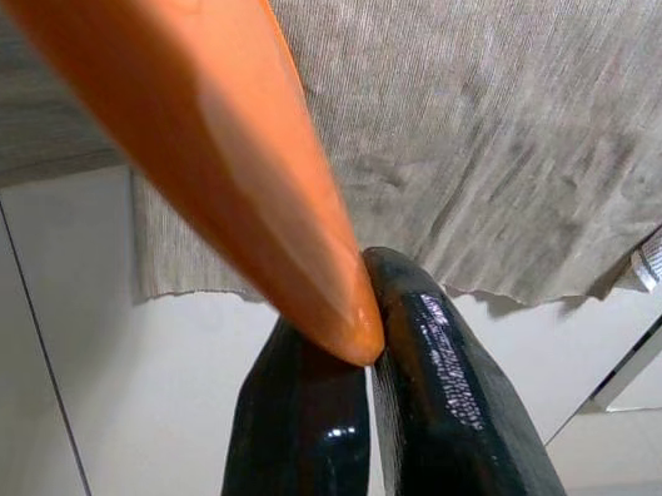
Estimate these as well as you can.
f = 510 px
Query: What is the depth value of the point at [337, 310] in inches? Use a full sentence.
Result: The point at [337, 310] sits 3 inches from the camera.
Query: Tell me the distance from the camera to the point at [110, 198]. [inches] Use a full sentence.
Result: From the lens, the point at [110, 198] is about 12 inches away.
Query: Looking at this photo, what's the depth of the point at [364, 69] in inches? Use a full sentence.
Result: The point at [364, 69] lies at roughly 9 inches from the camera.
Query: What's the camera depth reading for the point at [608, 182] in inches? Use a full sentence.
Result: From where the picture was taken, the point at [608, 182] is about 13 inches away.
Query: 9.9 inches: is the point at [651, 367] farther than that from the camera? True or false?
Result: true
Query: For this photo, is the point at [646, 474] or the point at [513, 216] closer to the camera? Use a full sentence.
Result: Of the two, the point at [646, 474] and the point at [513, 216], the one nearest the camera is the point at [513, 216].
Query: Say how far the point at [651, 367] is from the point at [110, 198]. [inches] Use a full sentence.
Result: The distance of the point at [651, 367] from the point at [110, 198] is about 23 inches.
Query: how far away is the point at [646, 474] from the point at [608, 182]
[inches] Use a full sentence.
Result: The real-world distance between the point at [608, 182] and the point at [646, 474] is approximately 29 inches.
